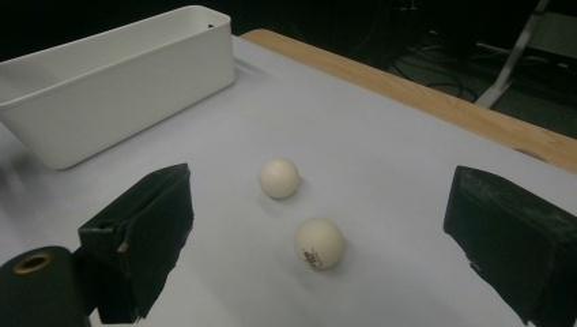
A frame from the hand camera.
Prompt: If the image were rotated by four quarter turns, would the long white bin near (89, 90) sit on the left or right?
Options: left | right
Response: left

Prompt: To set a sponge in the same half of the image as the long white bin near (89, 90), should the robot put it in the left or right half?
Options: right | left
Response: left

